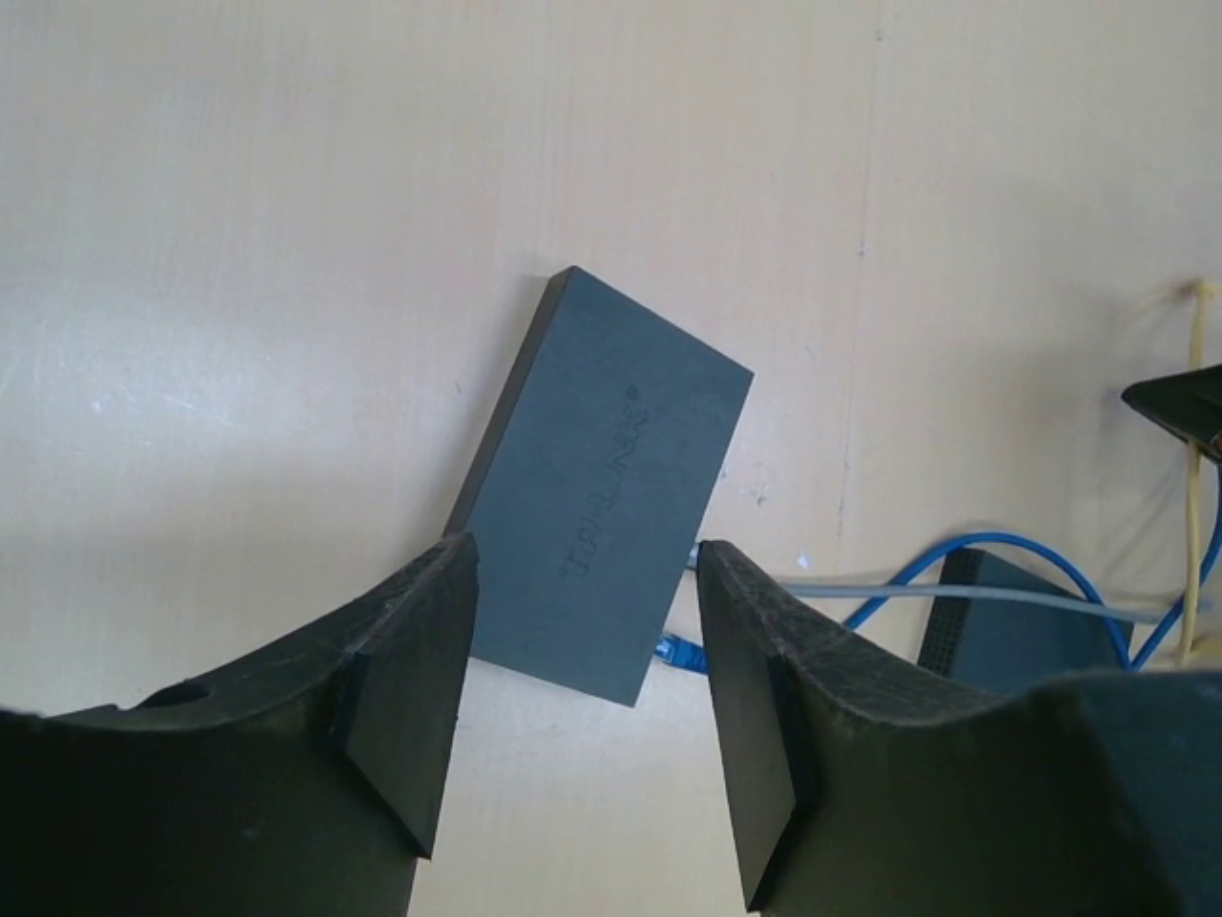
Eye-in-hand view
The dark switch appears at a camera distance of 307 mm.
The blue connector appears at a camera distance of 335 mm.
The real-world width of the dark switch is close to 101 mm.
At its longest, the dark switch measures roughly 156 mm.
